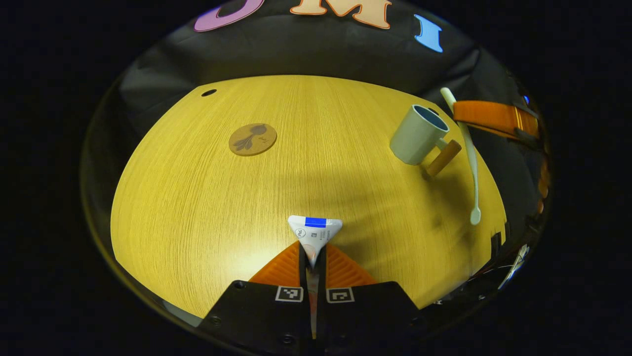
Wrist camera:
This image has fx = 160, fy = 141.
Distance to the counter @ x=197, y=198 exceeds distance to the toothpaste tube @ x=315, y=233 by how much (cm)? No need to be exact.

roughly 4 cm

Which is farther away in this picture, the spot at pixel x=380, y=113 or the spot at pixel x=272, y=111?

the spot at pixel x=380, y=113

What's the camera depth reading for the spot at pixel x=269, y=91 (cm)? No need to be exact.

roughly 33 cm

Which of the spot at pixel x=439, y=180 and the spot at pixel x=429, y=274 is the camera farther from?

the spot at pixel x=439, y=180

What depth does the camera see the spot at pixel x=240, y=70 at (cm)? No need to be exact.

roughly 39 cm

